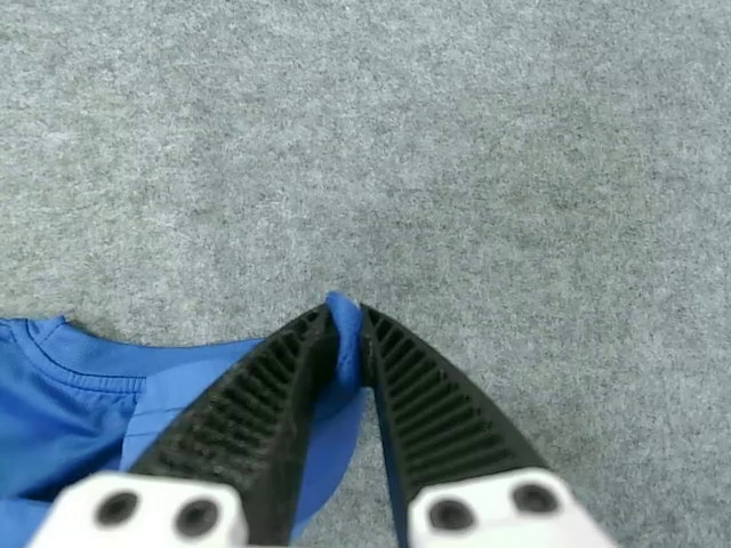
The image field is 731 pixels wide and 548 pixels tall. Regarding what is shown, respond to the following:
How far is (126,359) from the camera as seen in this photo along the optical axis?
26.0 centimetres

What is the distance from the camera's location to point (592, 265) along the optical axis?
11.29 inches

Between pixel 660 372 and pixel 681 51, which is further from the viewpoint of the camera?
pixel 681 51

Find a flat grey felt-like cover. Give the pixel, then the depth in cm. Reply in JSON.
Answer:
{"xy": [514, 138], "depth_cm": 29.7}

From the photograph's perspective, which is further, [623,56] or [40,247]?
[623,56]

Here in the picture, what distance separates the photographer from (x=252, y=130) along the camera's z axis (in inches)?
11.31

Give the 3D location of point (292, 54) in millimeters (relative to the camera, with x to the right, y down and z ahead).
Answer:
(-38, -121, 297)

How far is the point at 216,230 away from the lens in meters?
0.276

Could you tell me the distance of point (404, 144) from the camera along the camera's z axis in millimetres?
292

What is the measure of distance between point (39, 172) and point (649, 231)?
0.334 meters

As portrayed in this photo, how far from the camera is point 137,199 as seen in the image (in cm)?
27.7

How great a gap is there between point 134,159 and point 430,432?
0.245 metres

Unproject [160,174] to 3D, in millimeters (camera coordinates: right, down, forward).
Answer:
(-107, -50, 280)

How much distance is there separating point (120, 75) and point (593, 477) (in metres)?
0.332

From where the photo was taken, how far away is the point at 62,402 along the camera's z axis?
255 mm

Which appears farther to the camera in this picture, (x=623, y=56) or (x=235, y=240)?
(x=623, y=56)

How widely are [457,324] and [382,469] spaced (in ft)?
0.273

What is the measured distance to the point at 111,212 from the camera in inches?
10.82
